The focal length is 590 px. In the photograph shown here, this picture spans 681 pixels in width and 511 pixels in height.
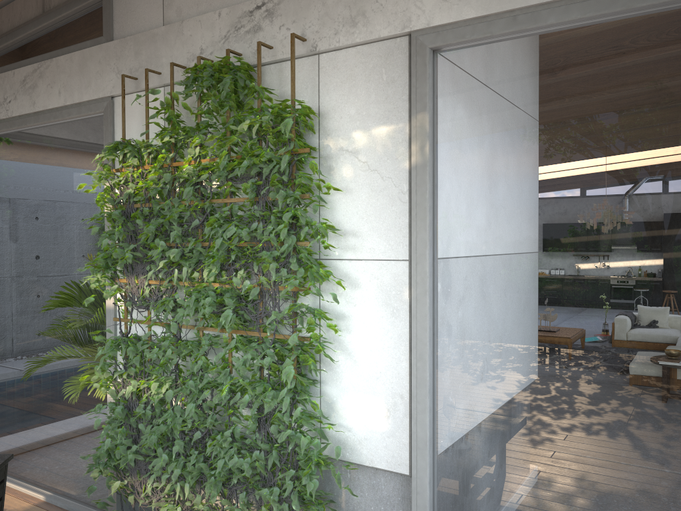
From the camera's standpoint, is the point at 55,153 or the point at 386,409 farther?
the point at 55,153

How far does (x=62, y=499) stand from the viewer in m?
4.00

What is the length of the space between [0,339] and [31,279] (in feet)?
2.04

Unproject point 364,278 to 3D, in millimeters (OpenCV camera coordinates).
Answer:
(110, 104, 2672)

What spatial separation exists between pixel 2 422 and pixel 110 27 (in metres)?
2.96

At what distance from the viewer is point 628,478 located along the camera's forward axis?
213cm

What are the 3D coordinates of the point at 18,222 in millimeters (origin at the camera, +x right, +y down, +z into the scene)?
(-2297, -235, 4214)

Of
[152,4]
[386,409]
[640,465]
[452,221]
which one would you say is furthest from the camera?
[152,4]

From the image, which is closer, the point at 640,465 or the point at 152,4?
the point at 640,465

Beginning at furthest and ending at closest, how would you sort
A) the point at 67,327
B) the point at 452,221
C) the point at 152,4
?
the point at 67,327 > the point at 152,4 > the point at 452,221

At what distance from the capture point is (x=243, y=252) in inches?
117

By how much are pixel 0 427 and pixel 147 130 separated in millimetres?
2747

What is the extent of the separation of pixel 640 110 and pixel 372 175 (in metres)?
1.08

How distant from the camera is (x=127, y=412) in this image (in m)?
3.34

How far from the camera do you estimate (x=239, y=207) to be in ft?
9.68

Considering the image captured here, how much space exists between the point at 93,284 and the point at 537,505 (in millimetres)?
2562

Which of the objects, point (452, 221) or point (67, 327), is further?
point (67, 327)

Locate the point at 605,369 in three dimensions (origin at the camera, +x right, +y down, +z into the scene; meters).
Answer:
(0.97, 0.42, 2.16)

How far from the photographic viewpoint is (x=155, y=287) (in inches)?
130

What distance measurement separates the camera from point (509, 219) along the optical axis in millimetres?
2336

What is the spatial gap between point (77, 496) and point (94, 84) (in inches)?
105

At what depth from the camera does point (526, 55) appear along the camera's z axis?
7.50 feet

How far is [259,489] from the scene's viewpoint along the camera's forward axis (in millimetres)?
2802
